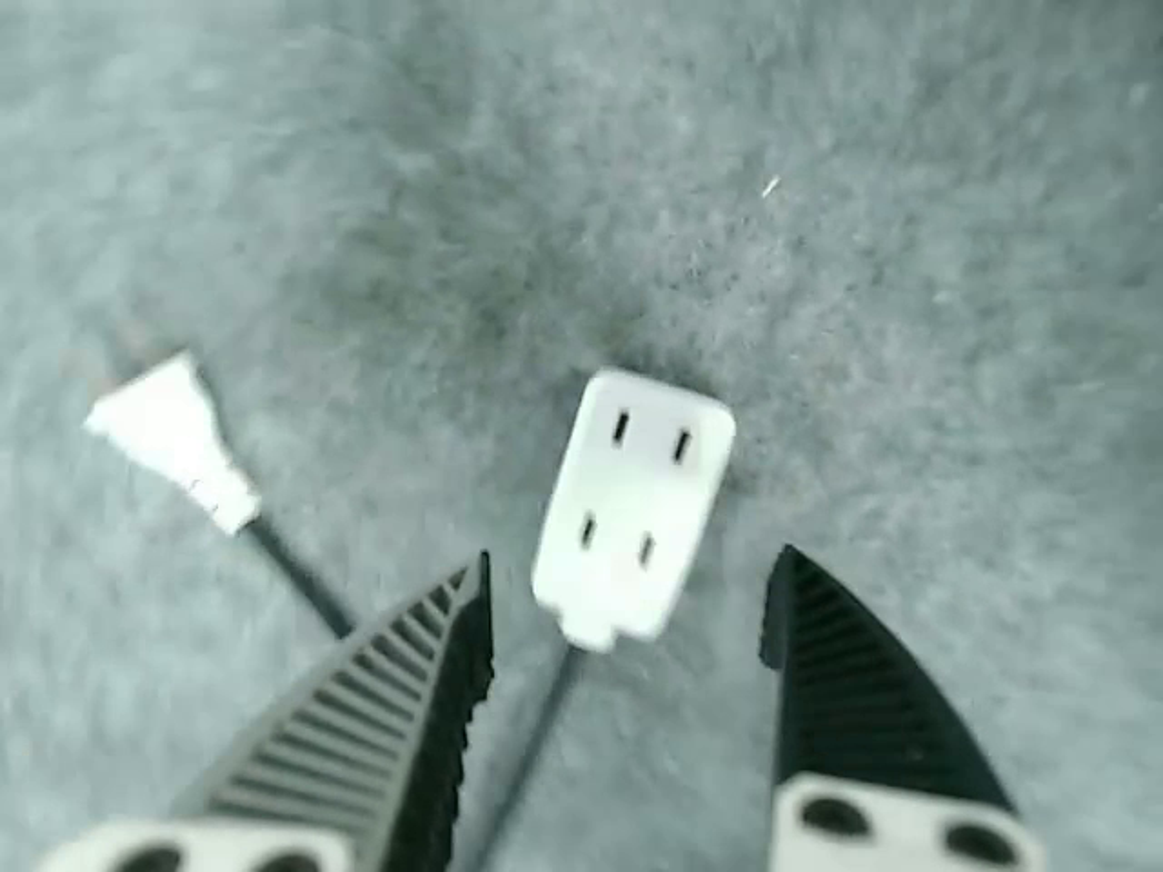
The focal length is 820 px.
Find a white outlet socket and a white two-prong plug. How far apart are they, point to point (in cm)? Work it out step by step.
White outlet socket: pixel (636, 496), depth ≈ 15.9 cm
White two-prong plug: pixel (173, 438), depth ≈ 18.7 cm
Difference across the image ≈ 10.4 cm
Depth difference = 18.7 − 15.9 = 2.8 cm
Distance = √(difference across the image² + depth difference²) = √(10.4² + 2.8²) = 10.8 cm
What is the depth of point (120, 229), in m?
0.189
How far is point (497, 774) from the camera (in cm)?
19.4
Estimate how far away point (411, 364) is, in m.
0.182
